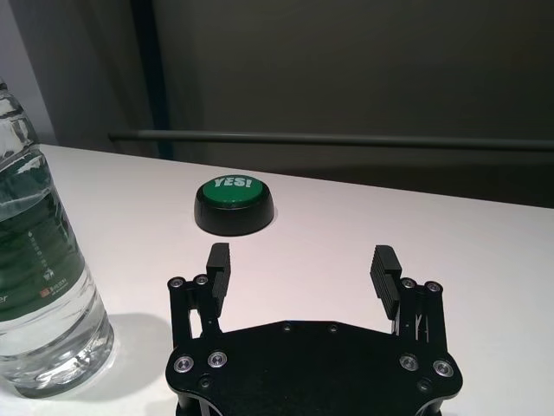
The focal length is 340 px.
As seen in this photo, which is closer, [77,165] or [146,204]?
[146,204]

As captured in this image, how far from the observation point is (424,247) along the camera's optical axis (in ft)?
1.116

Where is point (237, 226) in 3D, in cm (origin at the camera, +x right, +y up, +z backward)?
(-4.0, -1.7, -35.1)

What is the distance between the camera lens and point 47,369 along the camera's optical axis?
20.2 cm

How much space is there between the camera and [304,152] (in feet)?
2.812

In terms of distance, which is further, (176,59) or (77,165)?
(176,59)

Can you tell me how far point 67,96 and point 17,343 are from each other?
0.639 metres

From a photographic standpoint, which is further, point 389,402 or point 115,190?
point 115,190

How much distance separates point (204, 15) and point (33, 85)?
0.386 metres

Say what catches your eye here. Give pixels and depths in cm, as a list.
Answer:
- low black button [235,205]: 34.4 cm

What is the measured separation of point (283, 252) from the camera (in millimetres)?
332

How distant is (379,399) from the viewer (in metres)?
0.098

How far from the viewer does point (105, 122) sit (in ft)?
2.590

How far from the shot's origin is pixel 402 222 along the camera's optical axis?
0.381 meters

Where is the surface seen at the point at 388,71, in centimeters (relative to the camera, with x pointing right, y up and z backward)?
(24.2, 30.1, -73.9)

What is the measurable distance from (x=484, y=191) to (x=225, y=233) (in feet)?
2.399

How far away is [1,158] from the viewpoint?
14.7cm

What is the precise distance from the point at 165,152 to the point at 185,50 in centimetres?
27.5
